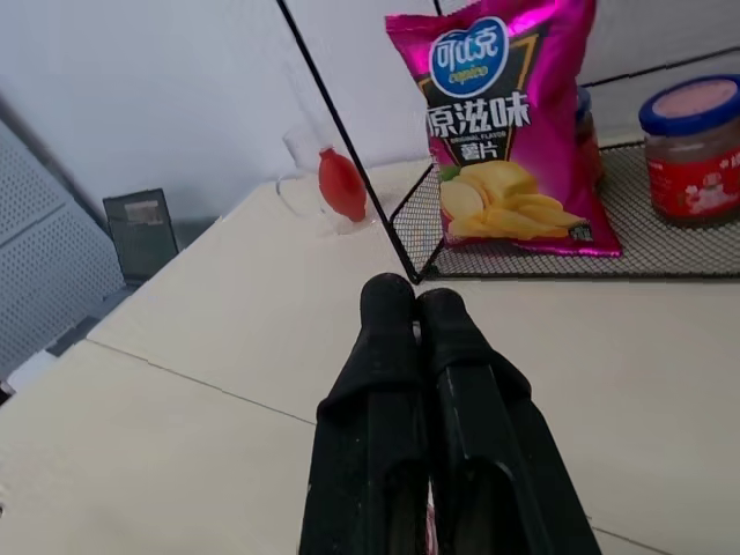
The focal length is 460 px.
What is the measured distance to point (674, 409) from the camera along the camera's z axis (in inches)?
8.71

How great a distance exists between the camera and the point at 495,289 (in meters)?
0.344

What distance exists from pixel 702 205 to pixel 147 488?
0.428 metres

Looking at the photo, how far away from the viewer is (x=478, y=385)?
6.6 centimetres

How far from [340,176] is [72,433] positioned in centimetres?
37.0

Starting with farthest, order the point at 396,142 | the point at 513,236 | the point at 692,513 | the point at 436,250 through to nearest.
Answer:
the point at 396,142 → the point at 436,250 → the point at 513,236 → the point at 692,513

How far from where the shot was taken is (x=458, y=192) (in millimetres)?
330

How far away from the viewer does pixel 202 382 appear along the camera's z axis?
414 mm

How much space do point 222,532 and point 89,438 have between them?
0.221 m

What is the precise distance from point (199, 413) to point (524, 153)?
31.9 cm

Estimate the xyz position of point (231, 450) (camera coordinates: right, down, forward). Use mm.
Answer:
(-96, 123, 329)

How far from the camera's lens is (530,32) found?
0.844 feet

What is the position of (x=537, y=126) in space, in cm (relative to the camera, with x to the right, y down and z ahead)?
(10.3, -9.2, 27.2)

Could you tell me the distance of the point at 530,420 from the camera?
65 millimetres

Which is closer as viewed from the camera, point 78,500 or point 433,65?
point 433,65

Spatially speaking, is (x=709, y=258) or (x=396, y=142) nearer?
(x=709, y=258)

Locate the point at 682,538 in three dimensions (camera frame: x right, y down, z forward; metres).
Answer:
(0.127, 0.103, 0.181)

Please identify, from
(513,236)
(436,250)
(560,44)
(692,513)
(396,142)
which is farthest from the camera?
(396,142)

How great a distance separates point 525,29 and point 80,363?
590 mm

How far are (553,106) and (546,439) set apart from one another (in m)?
0.257

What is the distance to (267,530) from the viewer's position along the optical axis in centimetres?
26.4

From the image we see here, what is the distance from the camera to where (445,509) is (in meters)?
0.061
